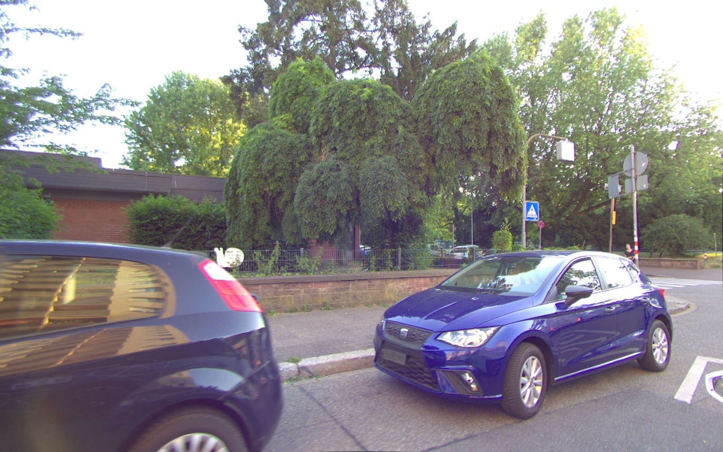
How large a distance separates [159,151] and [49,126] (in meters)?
39.8

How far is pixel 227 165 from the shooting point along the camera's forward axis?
10.1 meters

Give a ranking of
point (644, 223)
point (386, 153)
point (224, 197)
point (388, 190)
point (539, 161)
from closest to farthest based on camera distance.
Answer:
point (388, 190) < point (386, 153) < point (224, 197) < point (644, 223) < point (539, 161)

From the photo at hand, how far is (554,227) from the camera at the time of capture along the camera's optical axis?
1173 inches

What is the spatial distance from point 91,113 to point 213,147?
3516 cm

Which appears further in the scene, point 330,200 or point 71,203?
point 71,203

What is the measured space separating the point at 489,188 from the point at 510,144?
26487 mm

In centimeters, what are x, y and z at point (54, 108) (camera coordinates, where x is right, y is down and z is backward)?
(-695, -259, -831)

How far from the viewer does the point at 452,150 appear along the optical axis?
8178mm

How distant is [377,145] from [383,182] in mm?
1006

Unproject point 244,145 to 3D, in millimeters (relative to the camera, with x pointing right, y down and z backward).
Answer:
(-3054, -2028, -9452)

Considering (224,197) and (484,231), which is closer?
(224,197)

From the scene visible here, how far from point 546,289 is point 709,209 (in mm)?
35303

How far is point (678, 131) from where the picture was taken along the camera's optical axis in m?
22.8

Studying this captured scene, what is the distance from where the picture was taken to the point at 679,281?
14710 mm

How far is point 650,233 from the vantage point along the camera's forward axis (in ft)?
78.5

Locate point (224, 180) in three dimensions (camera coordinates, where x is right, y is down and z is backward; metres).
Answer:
(-3.85, -1.27, -10.20)

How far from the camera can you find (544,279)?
12.2ft

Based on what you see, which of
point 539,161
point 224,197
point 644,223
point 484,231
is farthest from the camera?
point 484,231

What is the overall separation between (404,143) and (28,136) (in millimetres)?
8523

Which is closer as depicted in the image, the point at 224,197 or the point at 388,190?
the point at 388,190

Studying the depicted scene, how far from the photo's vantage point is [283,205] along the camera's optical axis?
9.41 meters

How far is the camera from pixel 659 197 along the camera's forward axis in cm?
2529
